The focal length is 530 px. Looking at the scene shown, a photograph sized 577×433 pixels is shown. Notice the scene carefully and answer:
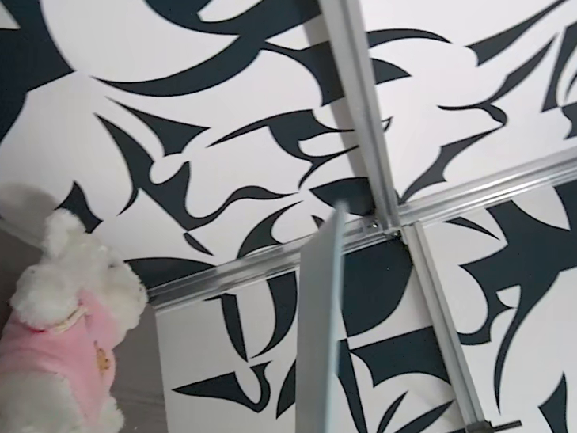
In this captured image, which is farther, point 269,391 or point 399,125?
point 269,391

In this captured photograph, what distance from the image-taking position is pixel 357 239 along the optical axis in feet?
2.866

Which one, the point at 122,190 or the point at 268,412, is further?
the point at 268,412

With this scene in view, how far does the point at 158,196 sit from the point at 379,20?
13.14 inches

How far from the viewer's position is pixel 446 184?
835 millimetres

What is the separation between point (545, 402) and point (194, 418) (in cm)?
53.8

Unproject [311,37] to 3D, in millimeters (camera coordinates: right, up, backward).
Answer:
(22, 152, -492)

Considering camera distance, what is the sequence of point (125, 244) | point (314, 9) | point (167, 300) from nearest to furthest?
point (314, 9) < point (125, 244) < point (167, 300)

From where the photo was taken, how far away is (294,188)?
736 mm

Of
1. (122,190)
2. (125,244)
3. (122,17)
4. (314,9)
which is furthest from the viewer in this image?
(125,244)

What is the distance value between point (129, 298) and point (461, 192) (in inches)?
21.42

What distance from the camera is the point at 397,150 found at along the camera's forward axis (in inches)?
27.79

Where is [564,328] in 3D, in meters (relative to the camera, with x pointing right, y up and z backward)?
(0.412, -0.156, -0.767)

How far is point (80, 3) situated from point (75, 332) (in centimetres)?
25.6

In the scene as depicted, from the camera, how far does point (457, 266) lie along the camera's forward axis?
2.750 ft

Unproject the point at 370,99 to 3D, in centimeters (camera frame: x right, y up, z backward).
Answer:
(8.4, 10.9, -53.3)

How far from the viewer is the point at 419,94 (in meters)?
0.610

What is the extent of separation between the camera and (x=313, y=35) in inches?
19.30

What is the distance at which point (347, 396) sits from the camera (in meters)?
0.808

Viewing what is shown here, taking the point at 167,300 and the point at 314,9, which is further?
the point at 167,300

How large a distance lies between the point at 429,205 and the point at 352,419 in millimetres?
338

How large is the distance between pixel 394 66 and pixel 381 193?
225 millimetres

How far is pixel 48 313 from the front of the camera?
44.5 centimetres
